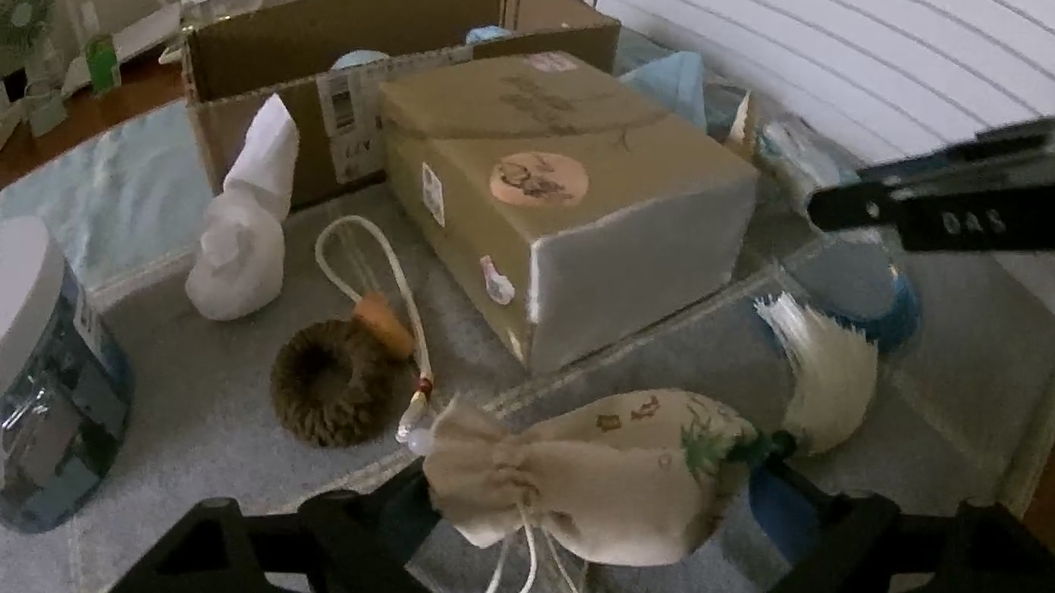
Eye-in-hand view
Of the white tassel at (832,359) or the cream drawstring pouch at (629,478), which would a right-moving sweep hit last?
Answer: the white tassel
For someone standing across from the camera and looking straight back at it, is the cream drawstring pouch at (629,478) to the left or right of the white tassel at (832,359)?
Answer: right
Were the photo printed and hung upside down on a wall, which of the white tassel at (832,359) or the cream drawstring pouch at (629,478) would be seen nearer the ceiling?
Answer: the cream drawstring pouch
